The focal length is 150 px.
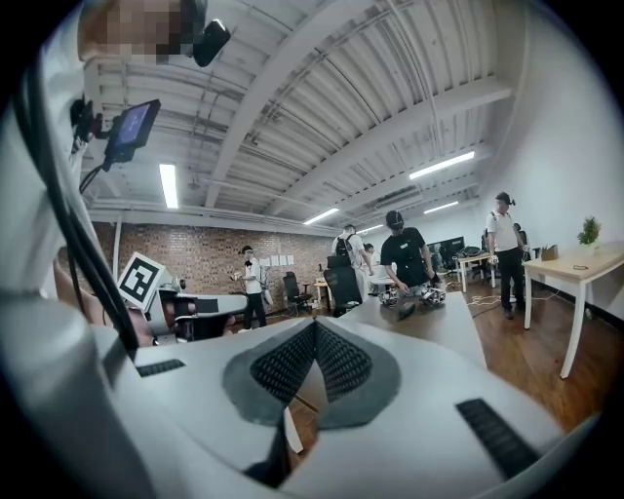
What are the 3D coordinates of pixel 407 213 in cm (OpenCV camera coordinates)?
(352.4, -114.4, 495.5)

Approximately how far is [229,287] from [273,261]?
1410mm

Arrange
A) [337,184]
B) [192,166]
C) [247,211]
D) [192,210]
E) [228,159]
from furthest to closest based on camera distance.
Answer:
1. [247,211]
2. [337,184]
3. [192,210]
4. [192,166]
5. [228,159]

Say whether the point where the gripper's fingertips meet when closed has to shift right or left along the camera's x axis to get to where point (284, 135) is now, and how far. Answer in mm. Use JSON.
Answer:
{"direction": "left", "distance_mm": 418}

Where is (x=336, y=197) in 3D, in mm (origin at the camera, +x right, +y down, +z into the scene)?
(657, -1320, 4004)

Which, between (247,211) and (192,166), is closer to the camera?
(192,166)

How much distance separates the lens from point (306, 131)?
71.22 inches

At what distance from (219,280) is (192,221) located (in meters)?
1.51

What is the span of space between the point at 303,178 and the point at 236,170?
1.31 m

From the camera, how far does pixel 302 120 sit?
1.62m

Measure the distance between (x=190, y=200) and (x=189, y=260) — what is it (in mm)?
1460

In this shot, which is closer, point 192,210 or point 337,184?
point 192,210

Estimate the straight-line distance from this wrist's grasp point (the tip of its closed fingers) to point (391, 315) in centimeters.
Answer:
95.3

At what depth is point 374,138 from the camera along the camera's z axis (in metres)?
1.77

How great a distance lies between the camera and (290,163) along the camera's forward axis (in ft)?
8.08

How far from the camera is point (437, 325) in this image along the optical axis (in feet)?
1.76

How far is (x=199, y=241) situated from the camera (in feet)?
9.60

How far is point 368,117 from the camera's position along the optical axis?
1616mm

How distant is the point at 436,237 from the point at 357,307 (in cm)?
517.6

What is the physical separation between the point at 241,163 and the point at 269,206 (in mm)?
1682

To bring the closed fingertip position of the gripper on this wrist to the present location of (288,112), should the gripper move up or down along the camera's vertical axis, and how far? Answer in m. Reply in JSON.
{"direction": "up", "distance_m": 1.695}

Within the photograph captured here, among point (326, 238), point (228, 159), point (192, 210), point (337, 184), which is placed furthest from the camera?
point (326, 238)

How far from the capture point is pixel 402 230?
137.6 cm

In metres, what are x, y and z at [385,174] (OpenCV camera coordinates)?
(1.679, -1.616, 3.050)

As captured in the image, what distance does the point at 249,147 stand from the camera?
6.328 ft

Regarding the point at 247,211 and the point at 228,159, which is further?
the point at 247,211

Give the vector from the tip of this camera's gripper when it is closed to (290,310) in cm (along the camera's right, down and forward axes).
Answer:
(-67.0, 186.5, 391.8)
